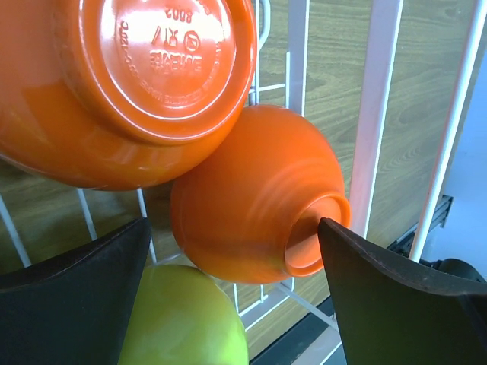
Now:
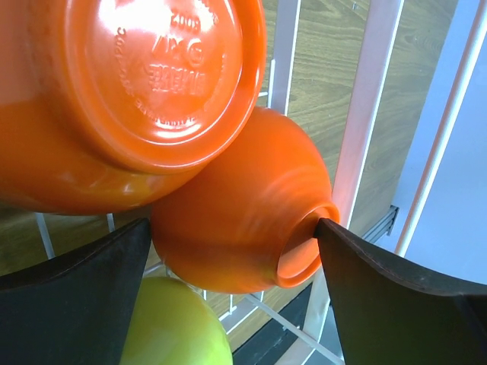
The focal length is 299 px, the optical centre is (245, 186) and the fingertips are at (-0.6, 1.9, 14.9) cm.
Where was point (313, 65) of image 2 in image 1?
[340, 49]
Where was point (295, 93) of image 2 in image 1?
[324, 78]
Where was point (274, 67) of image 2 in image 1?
[289, 59]
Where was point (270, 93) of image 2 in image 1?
[287, 85]
